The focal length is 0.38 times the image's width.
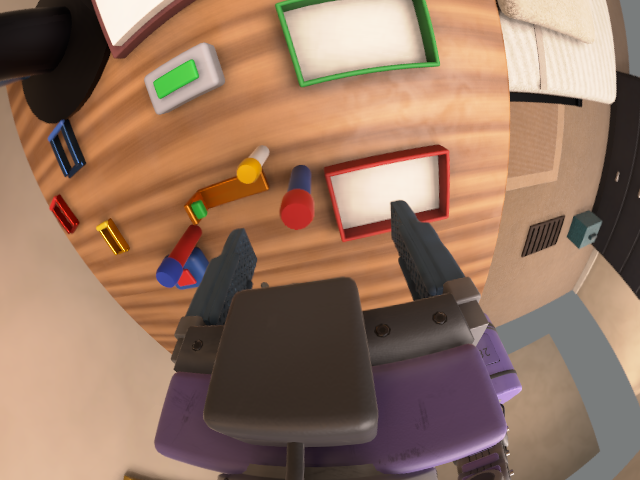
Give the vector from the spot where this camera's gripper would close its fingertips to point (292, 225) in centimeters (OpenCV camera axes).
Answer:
(-2.1, -0.6, 3.4)

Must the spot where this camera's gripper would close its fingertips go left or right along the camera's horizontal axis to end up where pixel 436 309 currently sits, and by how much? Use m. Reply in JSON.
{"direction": "right", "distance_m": 0.036}

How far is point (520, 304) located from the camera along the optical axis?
2.117 meters

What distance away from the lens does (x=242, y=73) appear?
0.647 feet

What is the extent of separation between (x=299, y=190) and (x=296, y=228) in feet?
0.102

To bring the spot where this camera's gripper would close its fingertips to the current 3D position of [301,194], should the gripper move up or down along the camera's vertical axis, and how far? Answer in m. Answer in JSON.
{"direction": "up", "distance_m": 0.031}

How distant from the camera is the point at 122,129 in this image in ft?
0.695

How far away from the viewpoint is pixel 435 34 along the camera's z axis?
17.0cm

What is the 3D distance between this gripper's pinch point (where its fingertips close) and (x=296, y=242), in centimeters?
16.6

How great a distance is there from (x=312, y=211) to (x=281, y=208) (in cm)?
2.4

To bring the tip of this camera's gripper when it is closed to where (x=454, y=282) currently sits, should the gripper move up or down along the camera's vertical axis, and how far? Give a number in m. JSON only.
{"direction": "down", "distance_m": 0.021}

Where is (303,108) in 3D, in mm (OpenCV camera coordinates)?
(-17, -134, 224)

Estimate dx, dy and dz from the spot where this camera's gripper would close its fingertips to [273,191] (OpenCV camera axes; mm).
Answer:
(-54, -52, 119)

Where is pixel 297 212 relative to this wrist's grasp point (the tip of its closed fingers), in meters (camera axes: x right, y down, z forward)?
(-0.017, -0.016, 0.027)

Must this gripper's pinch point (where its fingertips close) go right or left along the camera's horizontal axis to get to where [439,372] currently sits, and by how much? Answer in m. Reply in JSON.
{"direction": "right", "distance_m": 0.030}

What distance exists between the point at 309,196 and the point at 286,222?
29mm

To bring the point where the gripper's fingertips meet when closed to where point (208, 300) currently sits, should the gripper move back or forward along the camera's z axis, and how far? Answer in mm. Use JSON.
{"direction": "back", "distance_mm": 55}

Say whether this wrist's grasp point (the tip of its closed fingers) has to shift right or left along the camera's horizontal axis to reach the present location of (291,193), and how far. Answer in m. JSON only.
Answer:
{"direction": "left", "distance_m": 0.022}

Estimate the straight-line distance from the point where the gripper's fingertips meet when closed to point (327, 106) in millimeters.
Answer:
147

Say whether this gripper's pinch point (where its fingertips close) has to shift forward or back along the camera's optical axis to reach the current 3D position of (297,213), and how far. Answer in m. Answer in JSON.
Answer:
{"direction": "forward", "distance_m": 0.027}
